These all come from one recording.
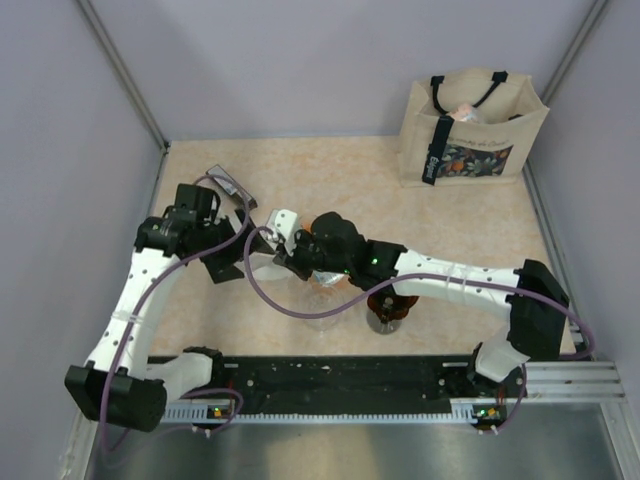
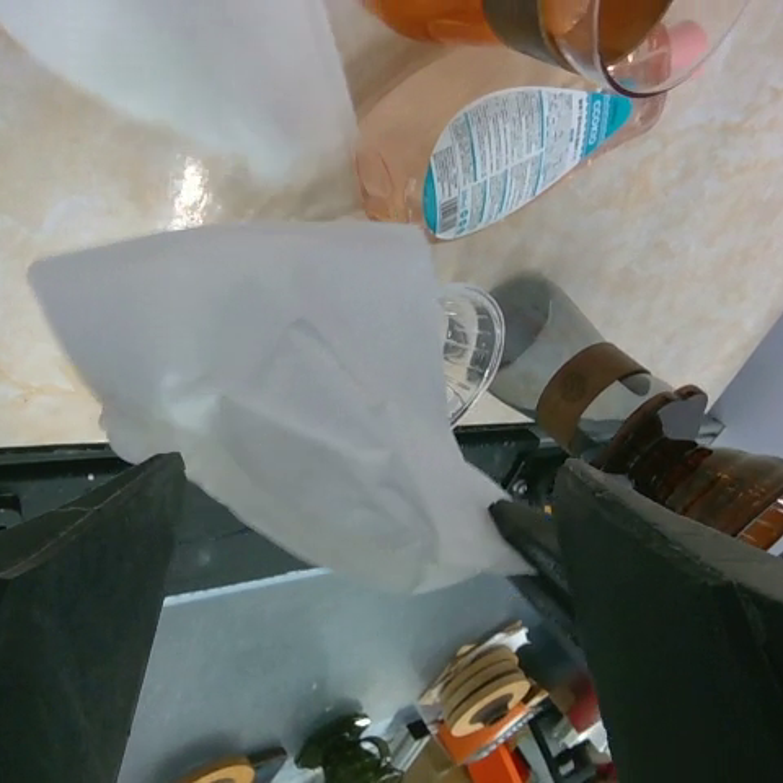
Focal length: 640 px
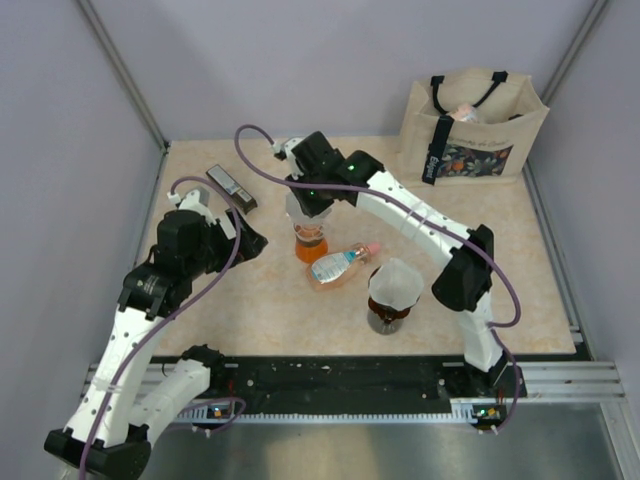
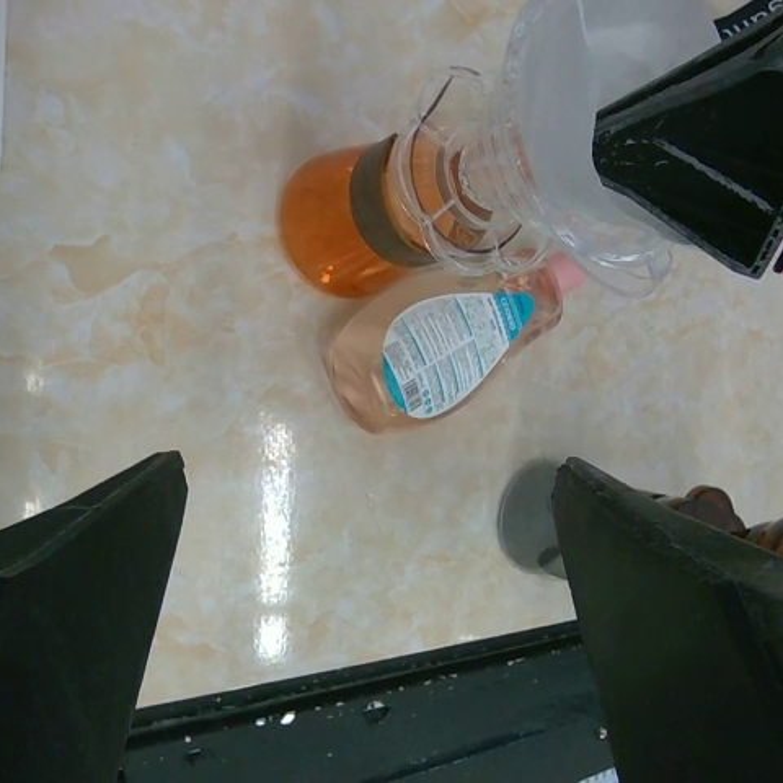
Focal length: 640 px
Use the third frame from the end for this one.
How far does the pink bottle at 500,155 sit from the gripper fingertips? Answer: 20.2cm
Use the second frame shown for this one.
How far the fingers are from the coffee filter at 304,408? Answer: 2.3cm
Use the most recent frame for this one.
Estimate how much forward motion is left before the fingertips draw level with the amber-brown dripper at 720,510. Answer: 11.0cm
